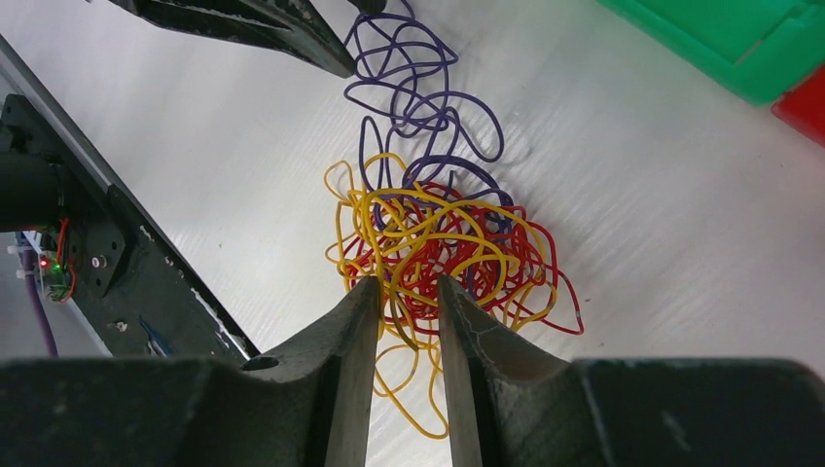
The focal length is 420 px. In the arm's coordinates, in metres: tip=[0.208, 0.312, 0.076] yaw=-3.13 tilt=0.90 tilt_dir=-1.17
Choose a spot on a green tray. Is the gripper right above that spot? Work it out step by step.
Green tray: at (751, 41)
Where the gripper would land: (446, 266)
Error right in the image ≈ 0.101 m
Error up in the image ≈ 0.076 m
Image right, in the arm's axes = (cos(yaw), sin(yaw)) = (cos(-3.13), sin(-3.13)) = (-1.000, -0.012)
Image up, in the arm's axes = (-sin(yaw), cos(yaw)) = (0.012, -1.000)
Move = error right × image right + error up × image up = 0.101 × (-1.000, -0.012) + 0.076 × (0.012, -1.000) = (-0.100, -0.077) m
Goal = tip + move = (0.208, 0.312) + (-0.100, -0.077) = (0.108, 0.235) m
Distance to move = √((-0.100)² + (-0.077)²) = 0.126 m
Lined up (within 0.02 m)? 0.126 ≥ 0.02, so no
